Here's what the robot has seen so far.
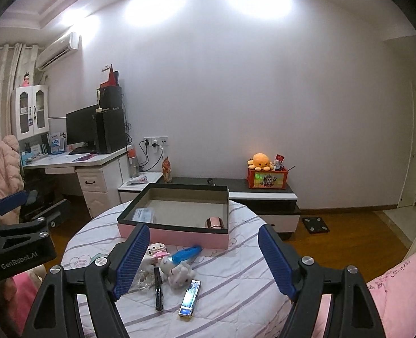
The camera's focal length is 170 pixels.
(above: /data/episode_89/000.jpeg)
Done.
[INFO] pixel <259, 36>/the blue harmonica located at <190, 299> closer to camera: The blue harmonica located at <190, 299>.
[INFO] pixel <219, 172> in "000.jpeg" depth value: 1.62 metres.
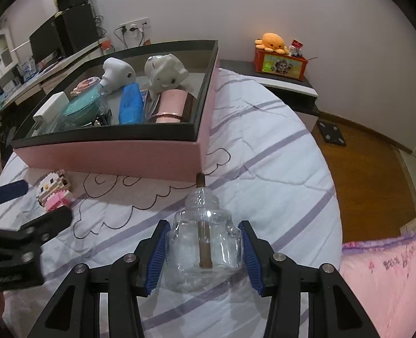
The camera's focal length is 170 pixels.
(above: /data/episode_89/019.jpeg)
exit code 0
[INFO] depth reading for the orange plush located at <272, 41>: 0.78 metres.
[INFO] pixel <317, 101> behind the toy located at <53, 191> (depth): 1.12 metres.
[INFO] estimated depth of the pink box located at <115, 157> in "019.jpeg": 0.13 metres.
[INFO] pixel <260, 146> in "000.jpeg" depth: 1.51 metres.
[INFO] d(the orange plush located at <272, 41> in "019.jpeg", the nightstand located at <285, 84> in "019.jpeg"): 0.28 metres.
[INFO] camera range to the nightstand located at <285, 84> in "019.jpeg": 0.89 metres.
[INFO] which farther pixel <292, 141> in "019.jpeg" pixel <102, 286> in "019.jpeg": Pixel <292, 141> in "019.jpeg".
